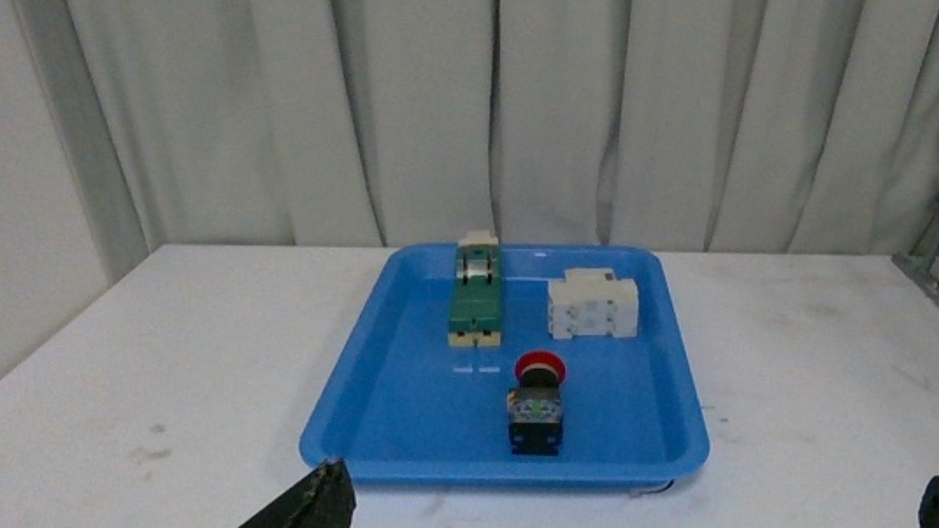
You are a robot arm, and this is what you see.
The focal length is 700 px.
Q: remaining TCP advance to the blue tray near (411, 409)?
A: Approx. 34.9 cm.
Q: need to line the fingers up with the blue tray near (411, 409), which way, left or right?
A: Left!
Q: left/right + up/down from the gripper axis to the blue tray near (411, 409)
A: 12.1 cm left, 25.3 cm down.
